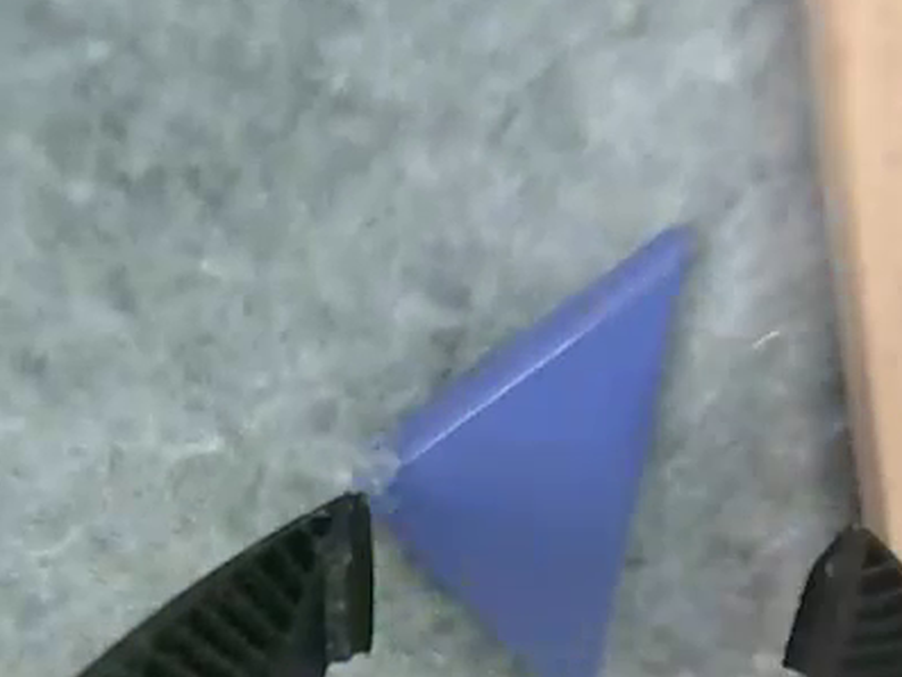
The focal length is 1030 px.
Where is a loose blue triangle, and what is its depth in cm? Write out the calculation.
Location: (544, 471)
Edges: (404, 419), (642, 472)
Apparent span = √((642 - 404)² + (472 - 419)²) = 244 px
True span ≈ 2.9 cm
Distance = focal length × true span / apparent span = 1030 × 2.9 / 244 = 12.2 cm
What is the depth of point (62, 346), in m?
0.126
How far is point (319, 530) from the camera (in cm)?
11.6
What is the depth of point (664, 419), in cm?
13.2
